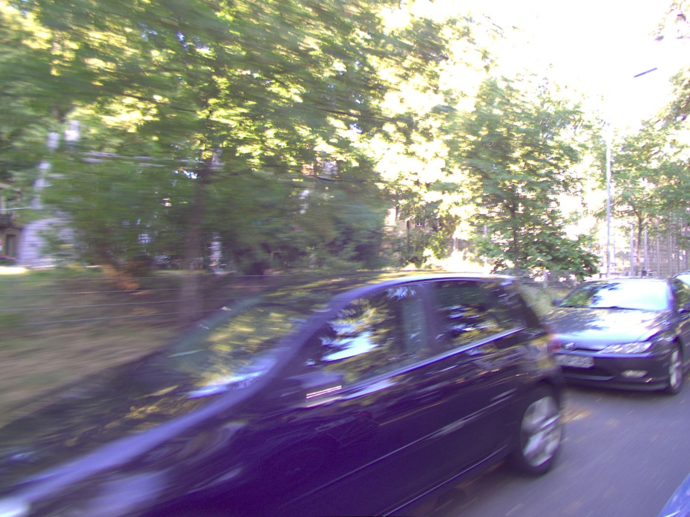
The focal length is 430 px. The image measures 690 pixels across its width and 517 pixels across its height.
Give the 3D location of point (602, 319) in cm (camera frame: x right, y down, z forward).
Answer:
(317, 73, 511)

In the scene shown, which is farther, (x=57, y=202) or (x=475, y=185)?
(x=475, y=185)

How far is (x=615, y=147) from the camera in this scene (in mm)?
15506

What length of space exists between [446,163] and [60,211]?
28.4 feet

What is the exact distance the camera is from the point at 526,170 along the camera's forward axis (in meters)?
9.68

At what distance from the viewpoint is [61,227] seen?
24.9 feet

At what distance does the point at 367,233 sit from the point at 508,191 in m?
3.68

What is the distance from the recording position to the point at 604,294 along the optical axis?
22.5ft

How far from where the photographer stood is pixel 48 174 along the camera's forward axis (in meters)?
8.00

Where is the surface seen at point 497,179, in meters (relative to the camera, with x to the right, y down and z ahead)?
(3.54, -1.77, 9.73)

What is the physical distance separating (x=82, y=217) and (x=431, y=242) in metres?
28.3

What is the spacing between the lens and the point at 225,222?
7.30 m

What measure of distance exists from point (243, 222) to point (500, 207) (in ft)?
19.9

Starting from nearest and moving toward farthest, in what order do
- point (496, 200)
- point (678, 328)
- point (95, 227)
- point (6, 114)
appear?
point (678, 328), point (6, 114), point (95, 227), point (496, 200)

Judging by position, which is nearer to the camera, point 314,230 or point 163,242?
point 314,230

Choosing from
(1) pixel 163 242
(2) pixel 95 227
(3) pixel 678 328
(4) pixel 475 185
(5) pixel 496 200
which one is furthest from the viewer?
(4) pixel 475 185

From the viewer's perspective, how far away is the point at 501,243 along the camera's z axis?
1792cm

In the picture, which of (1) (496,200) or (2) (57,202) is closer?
(2) (57,202)

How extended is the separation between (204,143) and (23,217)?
486cm

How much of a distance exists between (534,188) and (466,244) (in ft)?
73.4

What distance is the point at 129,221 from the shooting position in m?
7.15

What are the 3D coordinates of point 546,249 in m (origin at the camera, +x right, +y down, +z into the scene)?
(8.78, -0.39, 18.20)

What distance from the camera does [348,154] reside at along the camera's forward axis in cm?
599
